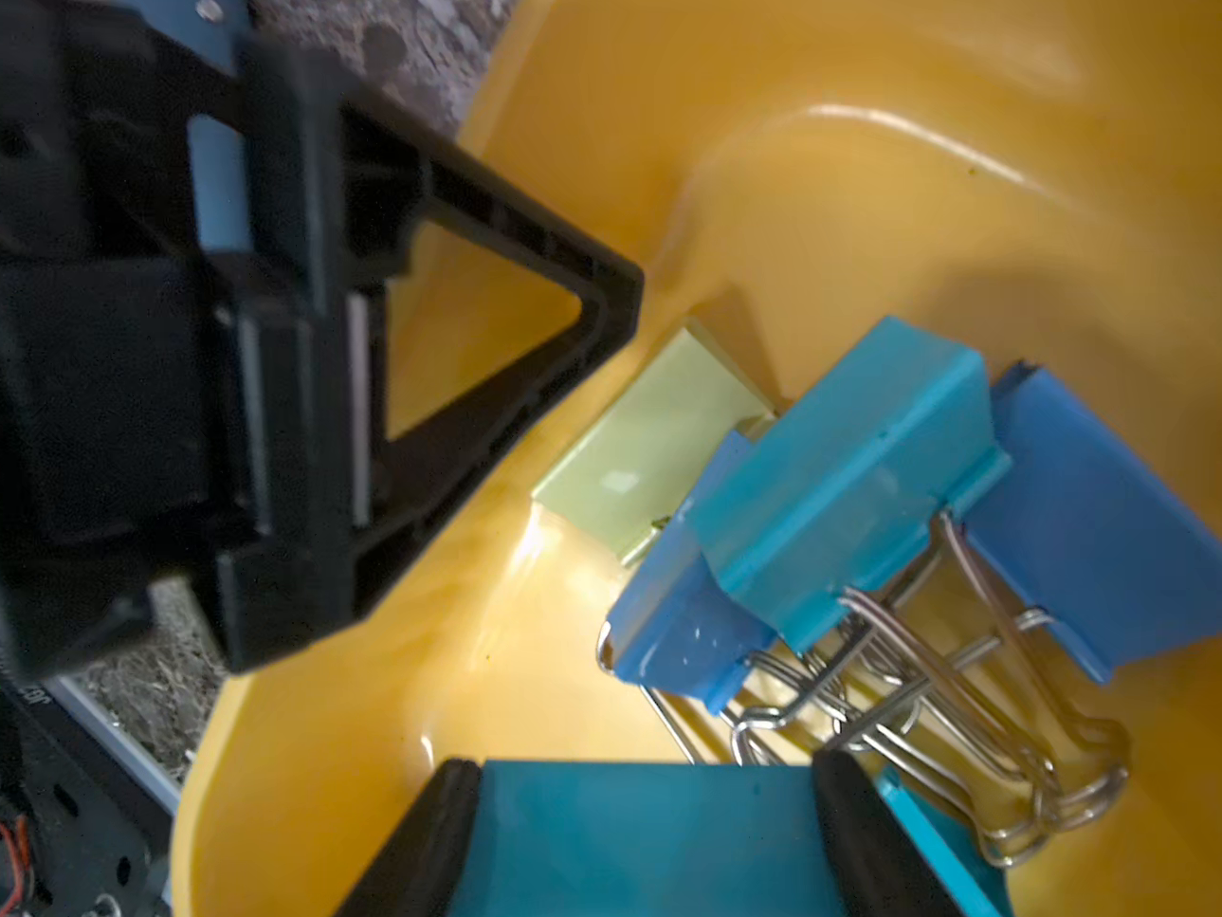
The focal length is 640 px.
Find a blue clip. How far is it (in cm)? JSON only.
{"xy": [1085, 531], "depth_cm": 11.3}
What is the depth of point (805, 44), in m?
0.126
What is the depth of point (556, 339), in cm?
11.4
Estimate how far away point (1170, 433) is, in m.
0.125
